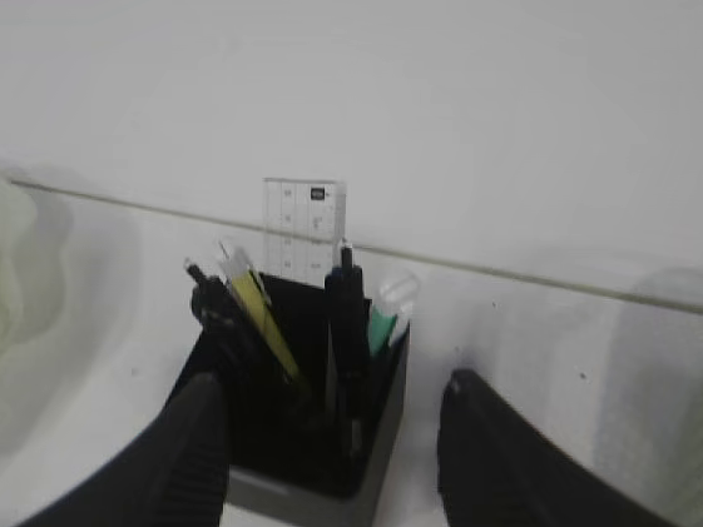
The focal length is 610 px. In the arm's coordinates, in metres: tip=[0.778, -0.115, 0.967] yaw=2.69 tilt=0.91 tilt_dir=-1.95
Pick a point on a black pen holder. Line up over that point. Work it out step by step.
Black pen holder: pixel (316, 491)
Where the gripper would land: (348, 466)
Error right in the picture ≈ -0.011 m
Error up in the picture ≈ -0.007 m
Picture right, in the arm's axes = (cos(yaw), sin(yaw)) = (cos(2.69), sin(2.69)) = (-0.900, 0.436)
Picture up, in the arm's axes = (-sin(yaw), cos(yaw)) = (-0.436, -0.900)
Move = error right * picture right + error up * picture up = -0.011 * (-0.900, 0.436) + (-0.007) * (-0.436, -0.900) = (0.013, 0.002) m
New position = tip + move = (0.778, -0.115) + (0.013, 0.002) = (0.791, -0.113) m
Length of the move = sqrt(0.013^2 + 0.002^2) = 0.013 m
Lined up already (within 0.02 m)? 0.013 < 0.02, so yes
